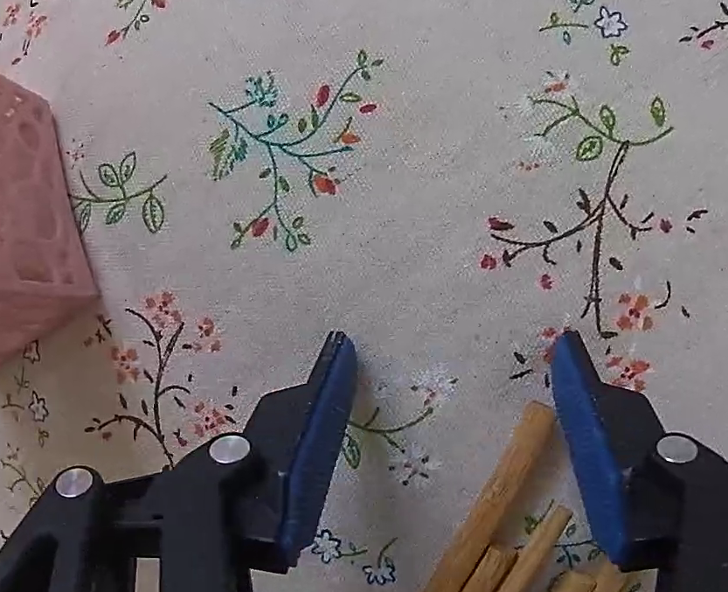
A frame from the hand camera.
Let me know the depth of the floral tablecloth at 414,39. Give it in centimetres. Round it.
13 centimetres
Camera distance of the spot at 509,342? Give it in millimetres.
123 millimetres
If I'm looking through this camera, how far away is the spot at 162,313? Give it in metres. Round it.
0.14 metres
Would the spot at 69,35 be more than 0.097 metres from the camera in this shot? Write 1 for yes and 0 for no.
1
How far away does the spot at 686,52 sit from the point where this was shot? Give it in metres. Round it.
0.11 metres
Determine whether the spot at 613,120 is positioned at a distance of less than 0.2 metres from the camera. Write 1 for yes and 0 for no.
1
